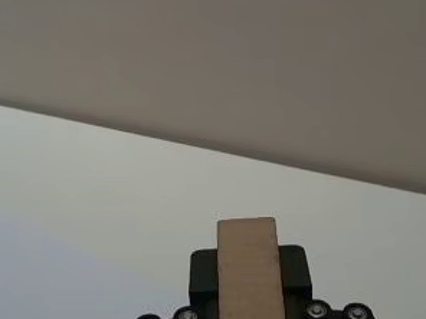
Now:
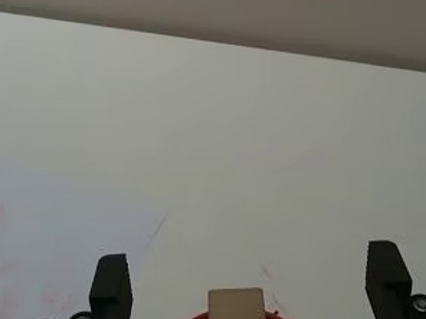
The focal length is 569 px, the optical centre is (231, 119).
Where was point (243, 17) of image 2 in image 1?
[371, 156]
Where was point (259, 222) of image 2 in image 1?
out of view
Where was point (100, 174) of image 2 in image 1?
hidden
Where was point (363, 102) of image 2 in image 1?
out of view
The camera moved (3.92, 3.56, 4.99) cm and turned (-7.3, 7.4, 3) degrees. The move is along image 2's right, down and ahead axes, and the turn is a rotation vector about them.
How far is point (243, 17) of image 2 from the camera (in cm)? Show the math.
Match in image 1: (371, 156)
Lens distortion: small
Without the rotation = (371, 156) rotated by (7.3, -7.4, -3) degrees = (295, 78)
Disparity in y = 78 - 17 = 61 px
Pixels from centre = 78 - 119 = -41 px
Depth = (focal length × move down - pixels from centre × move ahead) / disparity = (569 × 3.56 - (-41) × 4.99) / 61 = (2025.64 - (-204.59)) / 61 = 2230.23 / 61 = 36.6 cm
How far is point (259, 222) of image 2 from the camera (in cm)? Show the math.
Match in image 1: out of view, so can't triangulate
Depth ≈ 27.0 cm
